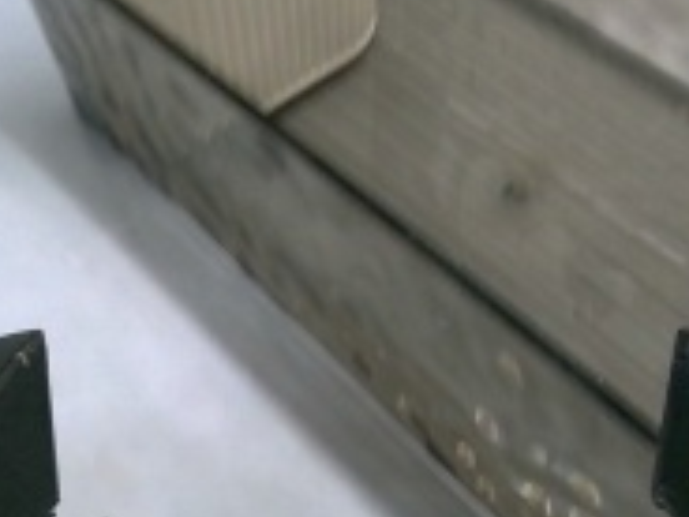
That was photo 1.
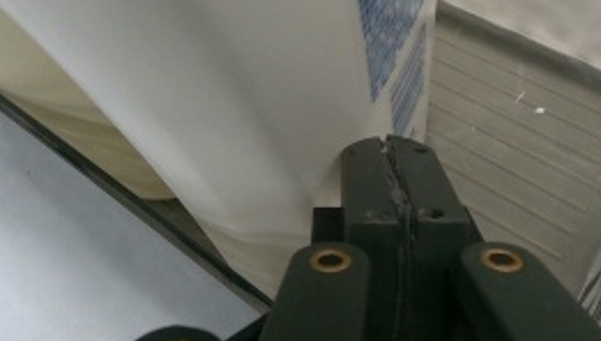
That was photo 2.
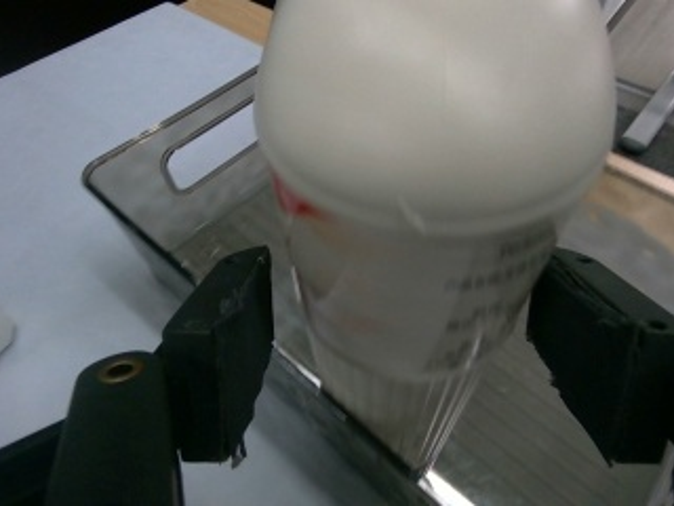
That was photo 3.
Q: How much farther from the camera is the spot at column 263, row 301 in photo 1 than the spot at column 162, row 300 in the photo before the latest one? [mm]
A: 46
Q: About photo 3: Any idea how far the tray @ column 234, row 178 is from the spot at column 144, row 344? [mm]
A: 106
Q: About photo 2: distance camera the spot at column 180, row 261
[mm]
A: 185
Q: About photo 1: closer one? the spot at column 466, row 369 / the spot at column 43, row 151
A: spot at column 466, row 369
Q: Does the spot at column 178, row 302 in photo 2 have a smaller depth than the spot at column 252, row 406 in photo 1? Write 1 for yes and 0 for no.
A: 1
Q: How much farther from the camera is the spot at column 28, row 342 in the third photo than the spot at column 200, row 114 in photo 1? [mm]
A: 62
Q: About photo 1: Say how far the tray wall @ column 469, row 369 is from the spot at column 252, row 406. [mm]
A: 75
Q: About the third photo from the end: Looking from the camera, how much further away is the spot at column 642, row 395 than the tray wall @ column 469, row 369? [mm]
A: 57
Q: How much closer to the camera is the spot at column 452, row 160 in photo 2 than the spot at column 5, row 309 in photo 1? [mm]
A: 41
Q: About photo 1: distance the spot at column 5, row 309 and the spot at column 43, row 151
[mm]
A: 59
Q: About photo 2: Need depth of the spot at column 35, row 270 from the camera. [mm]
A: 193
